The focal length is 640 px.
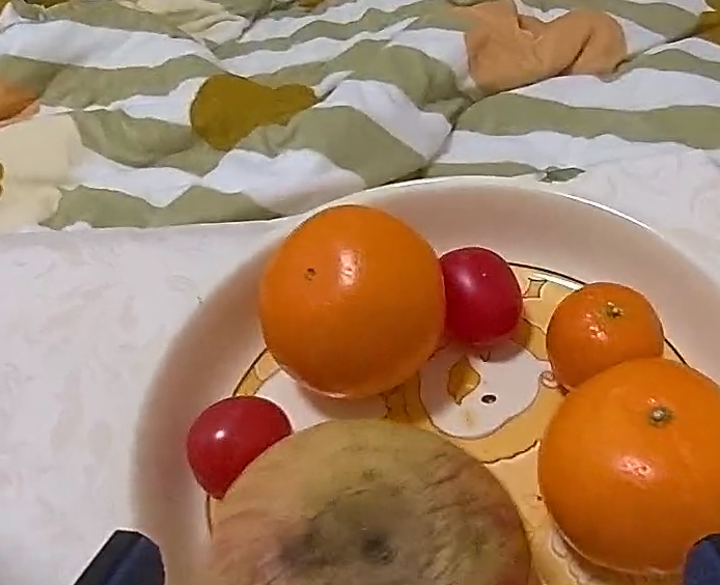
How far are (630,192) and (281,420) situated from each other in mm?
181

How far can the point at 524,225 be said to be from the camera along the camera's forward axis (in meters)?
0.228

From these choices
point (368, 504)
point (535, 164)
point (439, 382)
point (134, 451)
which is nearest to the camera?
point (368, 504)

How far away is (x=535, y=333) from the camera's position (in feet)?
0.703

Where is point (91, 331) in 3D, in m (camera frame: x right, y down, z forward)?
(-0.117, 0.014, 0.260)

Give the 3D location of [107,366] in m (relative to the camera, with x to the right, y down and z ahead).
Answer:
(-0.103, 0.028, 0.245)

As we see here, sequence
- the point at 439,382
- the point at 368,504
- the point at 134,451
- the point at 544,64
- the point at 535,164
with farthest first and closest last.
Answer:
the point at 544,64, the point at 535,164, the point at 439,382, the point at 134,451, the point at 368,504

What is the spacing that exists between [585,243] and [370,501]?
0.140 m

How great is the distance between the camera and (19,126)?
0.741m

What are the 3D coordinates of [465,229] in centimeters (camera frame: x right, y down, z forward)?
(3.9, -2.4, 23.5)

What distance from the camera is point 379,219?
19.1cm

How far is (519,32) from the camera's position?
28.22 inches

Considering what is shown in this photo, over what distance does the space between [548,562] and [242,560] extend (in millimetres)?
92

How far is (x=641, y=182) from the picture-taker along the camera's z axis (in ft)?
0.856

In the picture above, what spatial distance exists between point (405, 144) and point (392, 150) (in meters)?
0.019

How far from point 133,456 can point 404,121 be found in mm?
498

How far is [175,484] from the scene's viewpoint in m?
0.178

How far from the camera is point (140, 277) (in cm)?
27.9

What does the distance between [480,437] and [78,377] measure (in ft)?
0.536

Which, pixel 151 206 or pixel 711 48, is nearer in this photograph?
pixel 151 206

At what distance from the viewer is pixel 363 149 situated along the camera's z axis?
0.563m

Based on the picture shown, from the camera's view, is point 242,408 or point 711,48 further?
point 711,48

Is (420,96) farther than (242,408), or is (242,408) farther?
(420,96)
